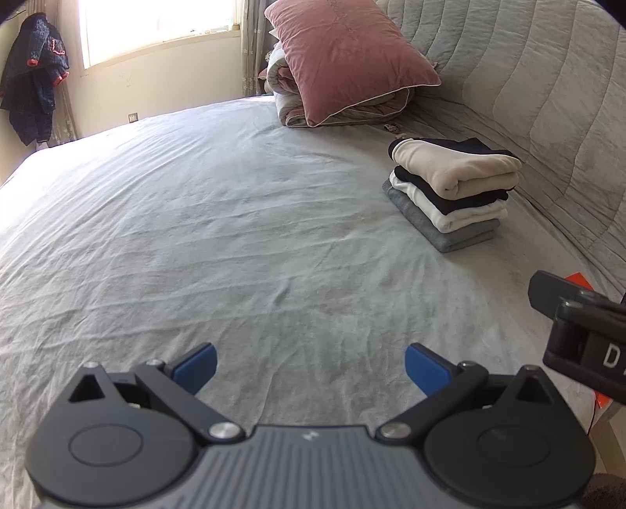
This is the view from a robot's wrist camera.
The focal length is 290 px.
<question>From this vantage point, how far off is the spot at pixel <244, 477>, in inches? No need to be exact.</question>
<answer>The distance between the lens and the spot at pixel <244, 477> is 2in.</answer>
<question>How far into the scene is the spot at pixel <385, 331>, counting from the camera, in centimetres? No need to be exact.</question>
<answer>The camera sees the spot at pixel <385, 331> at a depth of 33cm.</answer>
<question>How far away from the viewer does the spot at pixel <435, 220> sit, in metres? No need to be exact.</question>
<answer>The depth of the spot at pixel <435, 220> is 0.43m.</answer>
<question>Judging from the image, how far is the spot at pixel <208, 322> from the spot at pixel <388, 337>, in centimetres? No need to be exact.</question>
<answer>From the spot at pixel <208, 322> to the spot at pixel <388, 337> it is 21cm.</answer>
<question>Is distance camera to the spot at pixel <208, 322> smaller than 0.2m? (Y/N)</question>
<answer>N</answer>
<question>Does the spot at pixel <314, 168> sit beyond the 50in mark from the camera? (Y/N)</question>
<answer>N</answer>
